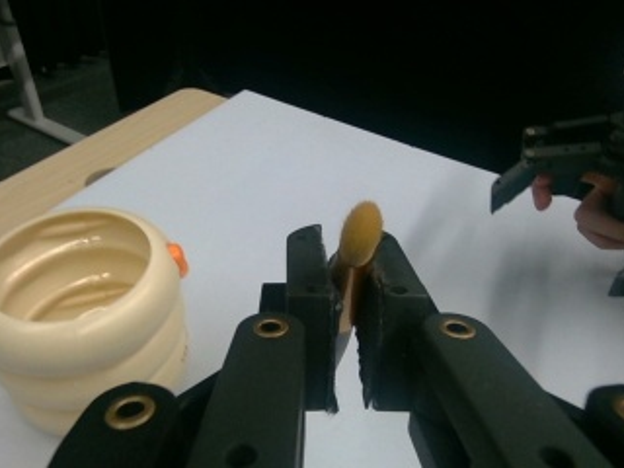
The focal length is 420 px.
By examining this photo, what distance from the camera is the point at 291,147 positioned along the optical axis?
1.661 ft

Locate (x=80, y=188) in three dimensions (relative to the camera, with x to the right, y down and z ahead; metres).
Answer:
(-0.242, -0.048, 0.435)

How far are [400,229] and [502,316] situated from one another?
122 millimetres

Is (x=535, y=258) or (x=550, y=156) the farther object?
(x=535, y=258)

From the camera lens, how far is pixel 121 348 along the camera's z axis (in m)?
0.198

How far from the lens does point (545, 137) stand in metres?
0.319

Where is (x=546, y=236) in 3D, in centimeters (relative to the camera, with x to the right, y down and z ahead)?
(24.5, 0.3, 44.7)

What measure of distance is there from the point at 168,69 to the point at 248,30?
0.629m

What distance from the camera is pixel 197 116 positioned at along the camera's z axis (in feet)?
1.887

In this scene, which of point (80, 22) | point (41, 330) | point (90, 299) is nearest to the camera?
point (41, 330)

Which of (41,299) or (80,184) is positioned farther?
(80,184)

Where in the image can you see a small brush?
(363,234)

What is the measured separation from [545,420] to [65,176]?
0.498 meters

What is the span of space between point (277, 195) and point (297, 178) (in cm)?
4.0

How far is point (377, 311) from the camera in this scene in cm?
8.2

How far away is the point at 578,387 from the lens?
31.8 cm

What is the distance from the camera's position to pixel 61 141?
159.6cm

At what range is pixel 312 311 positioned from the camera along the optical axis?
0.079 meters
